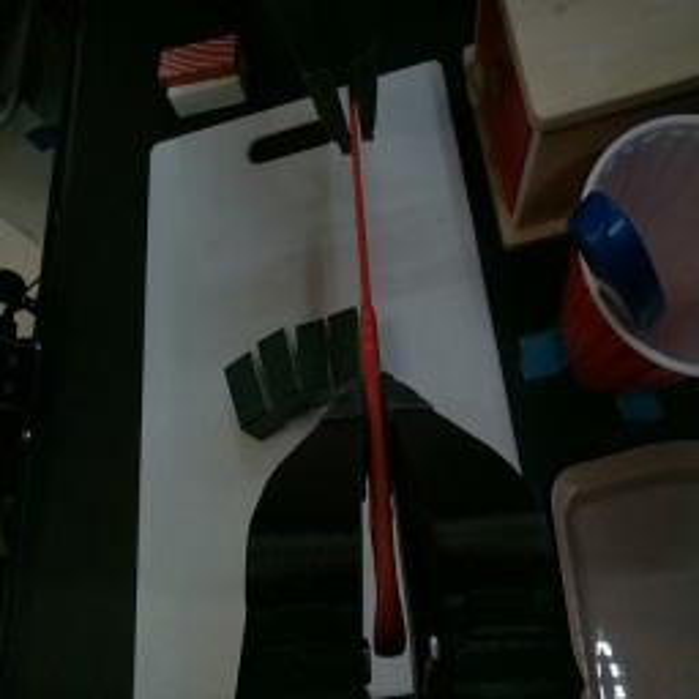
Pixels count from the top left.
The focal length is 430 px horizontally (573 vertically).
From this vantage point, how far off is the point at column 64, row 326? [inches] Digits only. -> 14.9
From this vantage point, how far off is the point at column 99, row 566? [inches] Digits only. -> 12.4
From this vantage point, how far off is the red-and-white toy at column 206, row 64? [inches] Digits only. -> 15.1
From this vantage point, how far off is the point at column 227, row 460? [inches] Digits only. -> 12.6
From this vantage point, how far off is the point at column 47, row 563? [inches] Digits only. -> 12.7
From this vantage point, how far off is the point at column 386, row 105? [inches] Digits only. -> 14.9
